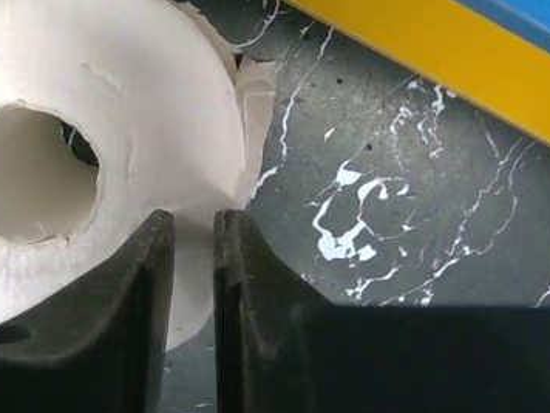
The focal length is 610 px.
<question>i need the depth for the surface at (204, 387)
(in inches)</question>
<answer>10.8 in</answer>
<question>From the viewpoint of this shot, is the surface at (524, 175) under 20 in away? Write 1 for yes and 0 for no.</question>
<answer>1</answer>
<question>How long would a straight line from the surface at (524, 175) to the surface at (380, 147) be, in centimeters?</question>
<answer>6.2 cm</answer>
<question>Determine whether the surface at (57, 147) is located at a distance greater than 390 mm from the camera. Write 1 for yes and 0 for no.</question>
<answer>0</answer>
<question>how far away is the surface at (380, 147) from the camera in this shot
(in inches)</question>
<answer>10.0 in</answer>
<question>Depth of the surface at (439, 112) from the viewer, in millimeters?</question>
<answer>251 mm</answer>
